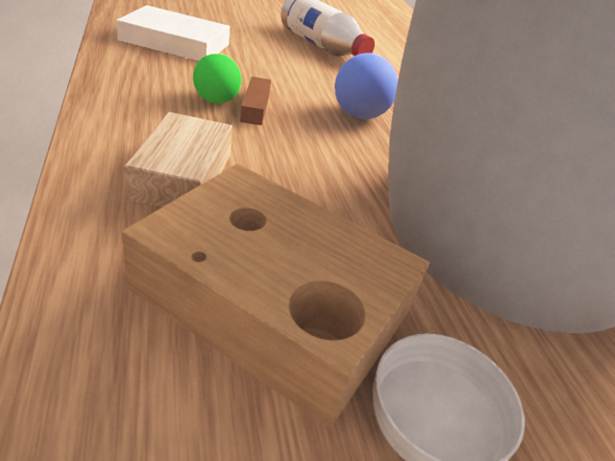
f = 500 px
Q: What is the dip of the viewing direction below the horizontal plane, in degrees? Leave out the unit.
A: 39
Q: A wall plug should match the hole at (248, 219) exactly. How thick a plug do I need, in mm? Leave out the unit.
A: 23
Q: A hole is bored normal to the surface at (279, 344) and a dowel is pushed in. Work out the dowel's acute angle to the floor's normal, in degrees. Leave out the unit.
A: 90
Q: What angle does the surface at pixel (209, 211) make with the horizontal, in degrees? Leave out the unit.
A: 0
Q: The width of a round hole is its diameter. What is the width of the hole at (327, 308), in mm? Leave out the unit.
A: 40
